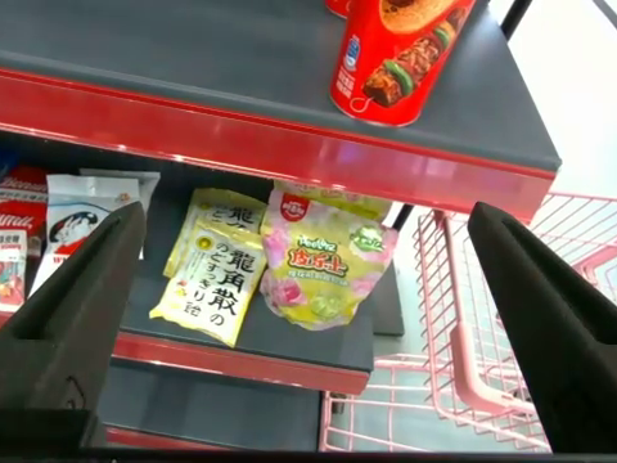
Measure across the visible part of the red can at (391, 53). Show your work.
Real span ≈ 6.1 cm
Endpoints: (343, 42), (443, 66)
Span in the image = √((443 − 343)² + (66 − 42)²) = 103 px
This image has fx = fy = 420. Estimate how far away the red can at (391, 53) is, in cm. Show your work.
Distance from the camera = focal length × real span / span in the image = 420 × 6.1 / 103 = 24.9 cm
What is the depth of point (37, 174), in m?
0.73
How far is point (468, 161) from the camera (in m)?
0.28
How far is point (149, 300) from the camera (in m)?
0.63
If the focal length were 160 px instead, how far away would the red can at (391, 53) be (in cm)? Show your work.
Distance from the camera = focal length × real span / span in the image = 160 × 6.1 / 103 = 9.5 cm
